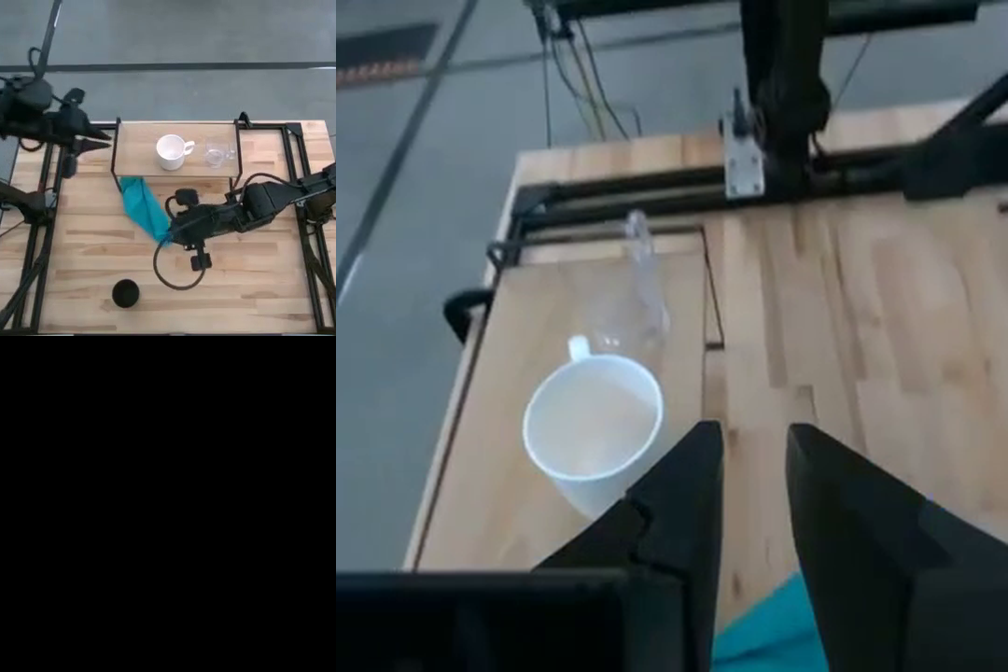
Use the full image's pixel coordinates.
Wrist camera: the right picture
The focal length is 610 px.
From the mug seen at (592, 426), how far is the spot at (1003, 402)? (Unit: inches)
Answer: 16.1 inches
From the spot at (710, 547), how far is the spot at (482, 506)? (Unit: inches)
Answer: 16.0 inches
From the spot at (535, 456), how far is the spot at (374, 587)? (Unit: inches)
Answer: 13.1 inches
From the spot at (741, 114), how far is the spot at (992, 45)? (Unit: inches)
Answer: 69.2 inches
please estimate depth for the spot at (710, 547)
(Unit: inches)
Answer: 3.0 inches
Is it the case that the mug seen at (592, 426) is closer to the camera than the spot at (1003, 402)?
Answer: Yep
